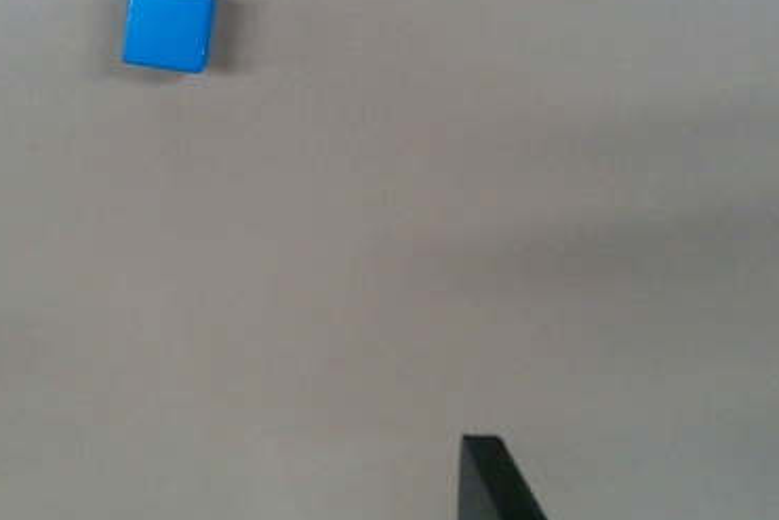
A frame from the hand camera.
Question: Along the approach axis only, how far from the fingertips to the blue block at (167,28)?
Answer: 35 centimetres more.

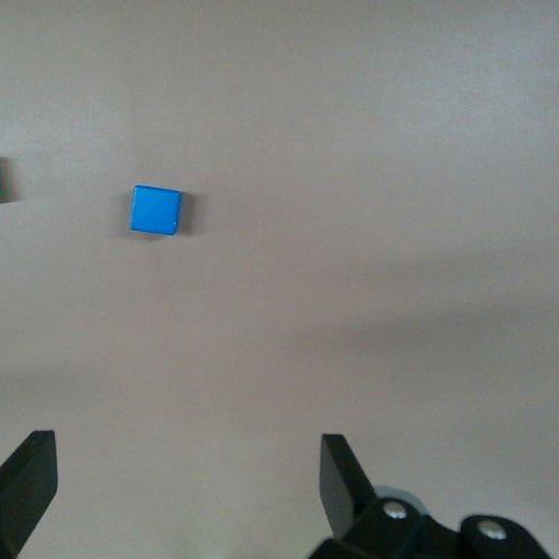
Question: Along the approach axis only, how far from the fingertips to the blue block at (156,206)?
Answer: 35 centimetres more.

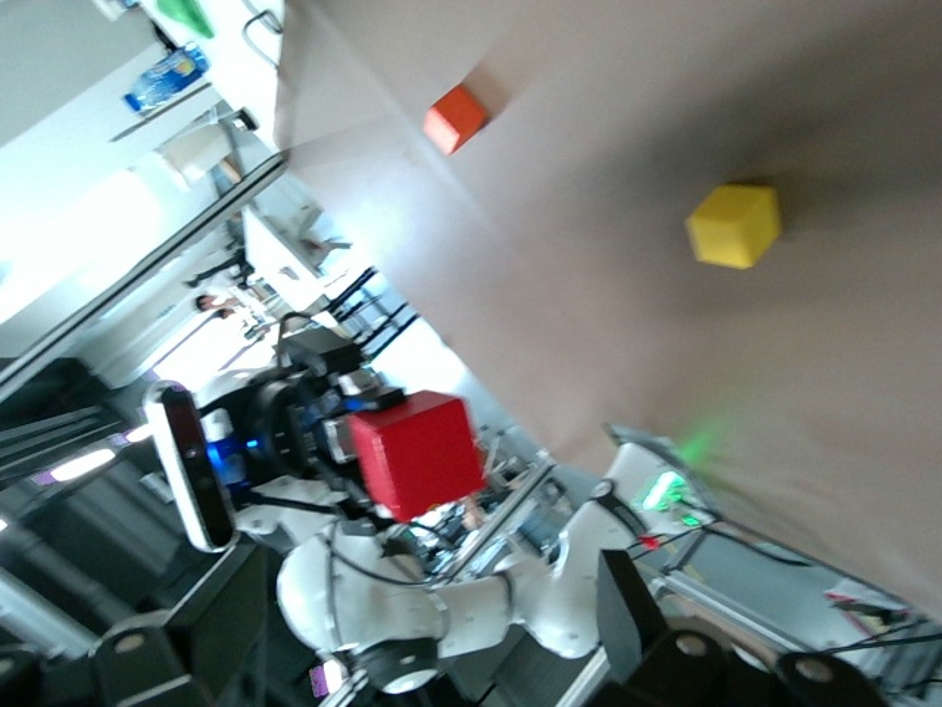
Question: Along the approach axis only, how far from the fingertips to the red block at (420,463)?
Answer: 16 centimetres more.

